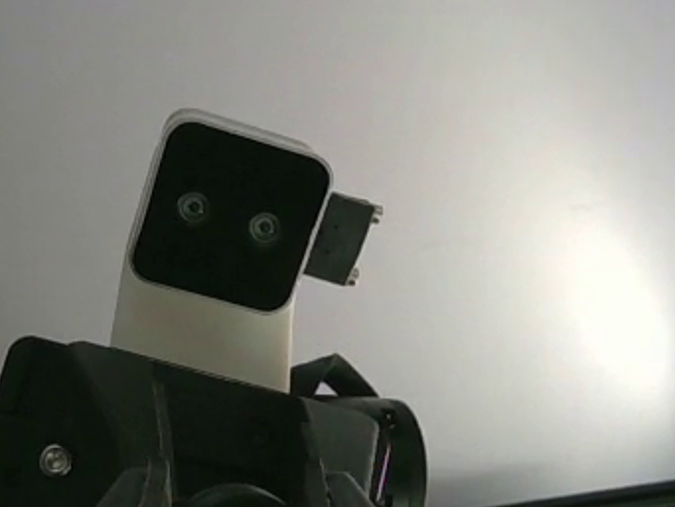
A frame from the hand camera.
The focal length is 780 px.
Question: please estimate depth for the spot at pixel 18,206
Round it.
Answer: 57 cm

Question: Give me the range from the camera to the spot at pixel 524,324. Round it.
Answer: 71 cm

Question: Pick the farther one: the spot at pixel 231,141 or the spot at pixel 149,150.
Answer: The spot at pixel 149,150

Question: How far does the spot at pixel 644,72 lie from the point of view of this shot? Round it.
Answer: 63 cm

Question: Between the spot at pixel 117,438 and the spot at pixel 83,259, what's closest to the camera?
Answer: The spot at pixel 117,438

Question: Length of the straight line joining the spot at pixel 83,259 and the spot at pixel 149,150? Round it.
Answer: 10 cm

